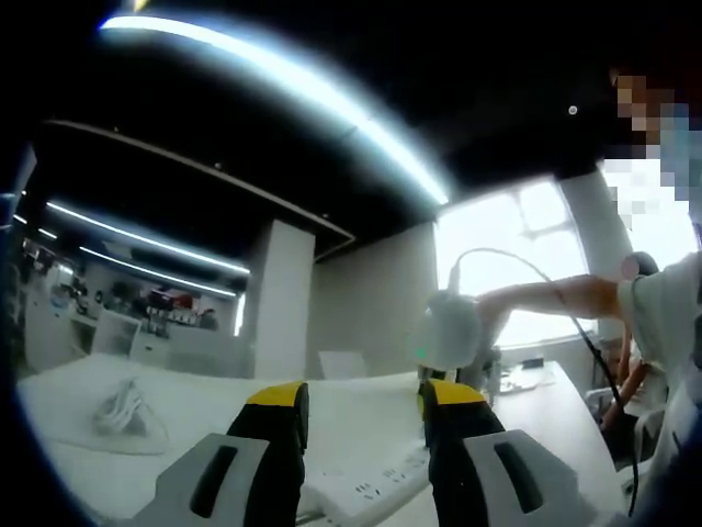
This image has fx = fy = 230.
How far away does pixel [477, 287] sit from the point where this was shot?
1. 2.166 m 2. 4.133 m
1. 2.166 m
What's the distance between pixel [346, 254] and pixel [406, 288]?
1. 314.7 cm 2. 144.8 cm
2. 144.8 cm
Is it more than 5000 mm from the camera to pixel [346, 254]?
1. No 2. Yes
1. No
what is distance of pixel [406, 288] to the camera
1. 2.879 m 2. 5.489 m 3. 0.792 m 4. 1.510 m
1. 2.879 m
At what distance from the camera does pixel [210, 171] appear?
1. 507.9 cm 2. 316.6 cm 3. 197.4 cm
3. 197.4 cm
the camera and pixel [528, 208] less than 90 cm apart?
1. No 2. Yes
1. No
